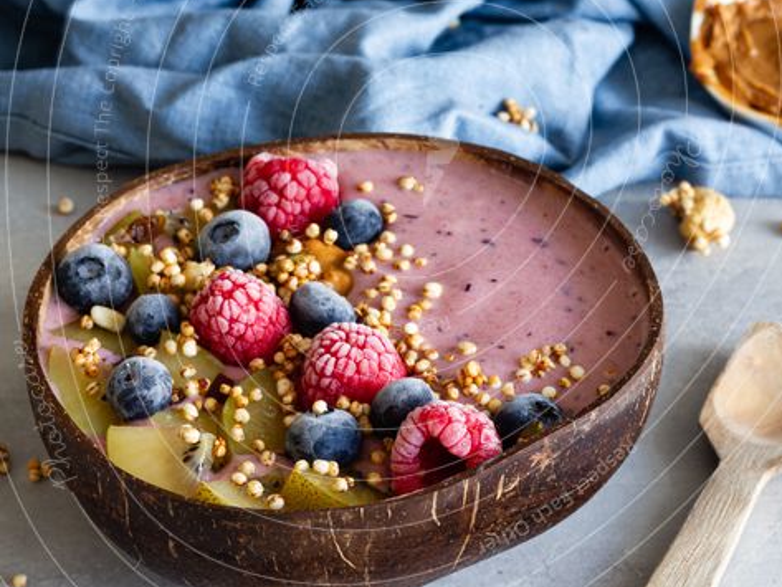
Q: At what distance from the camera does the wooden spoon @ (749, 450) appear?
A: 57.8 cm
Q: Depth to the smoothie bowl @ (341, 364), please.
A: 54.2 cm
